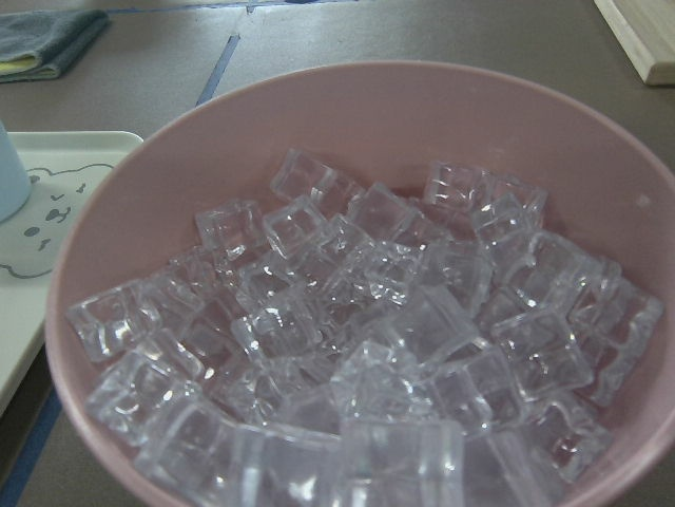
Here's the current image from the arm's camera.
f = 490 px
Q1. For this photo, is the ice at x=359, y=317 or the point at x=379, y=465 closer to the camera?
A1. The point at x=379, y=465.

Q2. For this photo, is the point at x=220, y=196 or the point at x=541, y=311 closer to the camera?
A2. The point at x=541, y=311.

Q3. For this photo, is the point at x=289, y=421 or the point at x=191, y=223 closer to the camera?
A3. The point at x=289, y=421.

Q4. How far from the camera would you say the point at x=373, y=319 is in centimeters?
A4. 19.0 cm.

